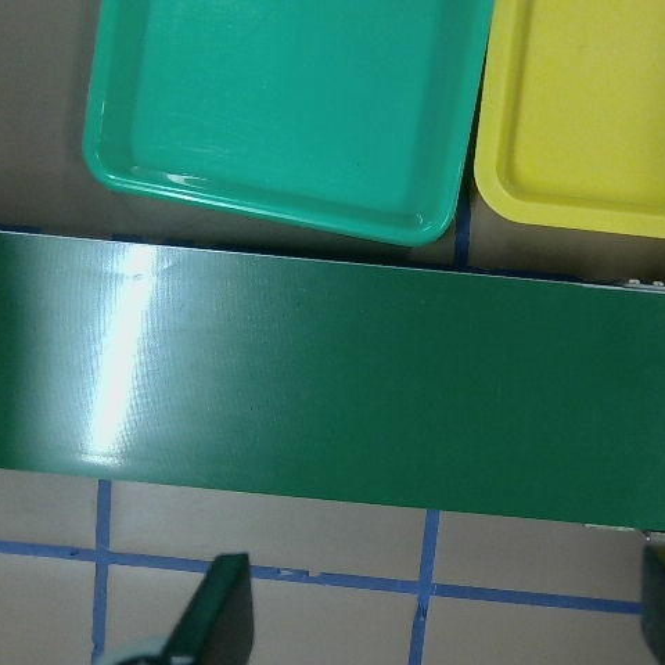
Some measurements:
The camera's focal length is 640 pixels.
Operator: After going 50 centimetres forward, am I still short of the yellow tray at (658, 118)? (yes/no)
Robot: no
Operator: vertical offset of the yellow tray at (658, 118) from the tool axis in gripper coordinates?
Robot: 17.2 centimetres up
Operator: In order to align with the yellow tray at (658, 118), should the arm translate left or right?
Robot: right
